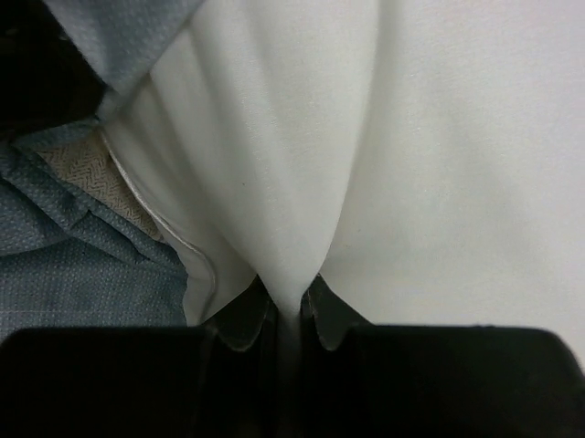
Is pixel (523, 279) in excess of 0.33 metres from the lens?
no
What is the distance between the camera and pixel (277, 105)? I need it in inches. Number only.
5.0
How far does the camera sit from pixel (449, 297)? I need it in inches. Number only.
8.0
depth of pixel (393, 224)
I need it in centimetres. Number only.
18.9
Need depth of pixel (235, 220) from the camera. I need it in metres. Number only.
0.125
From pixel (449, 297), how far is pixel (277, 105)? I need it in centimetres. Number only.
14.9
